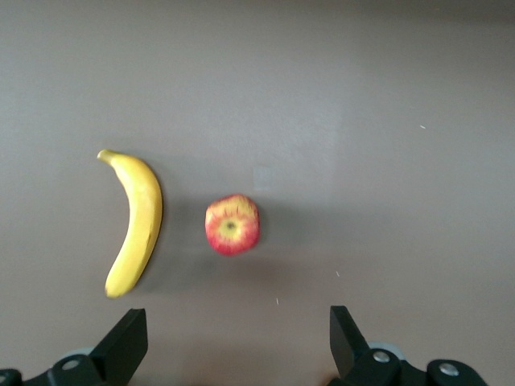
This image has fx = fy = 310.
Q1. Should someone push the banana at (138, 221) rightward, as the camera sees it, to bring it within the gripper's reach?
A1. yes

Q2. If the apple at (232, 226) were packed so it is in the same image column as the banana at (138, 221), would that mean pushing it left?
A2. yes

